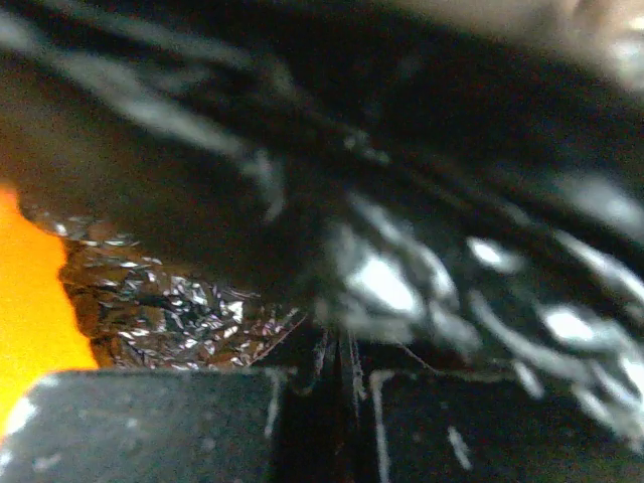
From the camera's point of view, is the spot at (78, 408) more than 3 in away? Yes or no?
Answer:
no
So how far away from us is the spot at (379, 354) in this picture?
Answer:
Estimated at 3.4 in.
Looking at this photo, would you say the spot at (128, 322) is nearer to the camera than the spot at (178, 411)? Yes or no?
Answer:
no
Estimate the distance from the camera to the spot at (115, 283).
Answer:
Maybe 6.6 in.
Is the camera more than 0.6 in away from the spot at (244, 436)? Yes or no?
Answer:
yes
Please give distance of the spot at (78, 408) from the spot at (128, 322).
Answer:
It's about 5.7 in.
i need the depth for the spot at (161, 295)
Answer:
I'd estimate 6.6 in.
